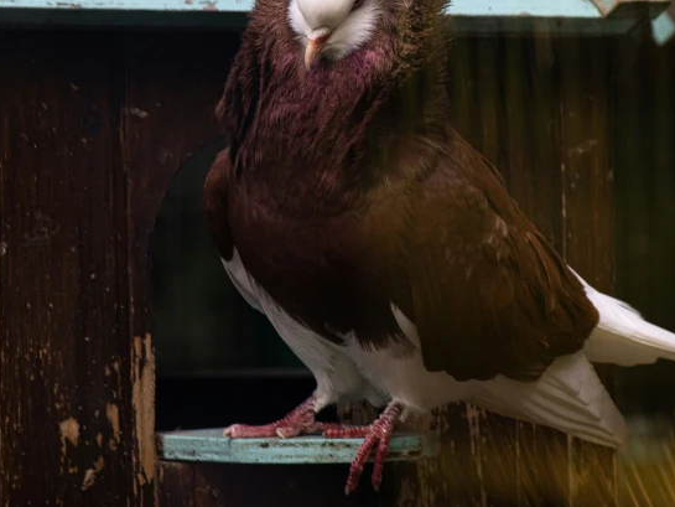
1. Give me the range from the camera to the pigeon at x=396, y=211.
Approximately 86.1 cm.
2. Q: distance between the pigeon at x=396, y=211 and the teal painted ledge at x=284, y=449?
About 15.2 cm, straight-line.
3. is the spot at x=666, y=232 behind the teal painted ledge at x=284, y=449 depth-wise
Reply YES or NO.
NO
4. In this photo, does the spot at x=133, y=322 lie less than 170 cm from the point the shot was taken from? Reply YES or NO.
YES
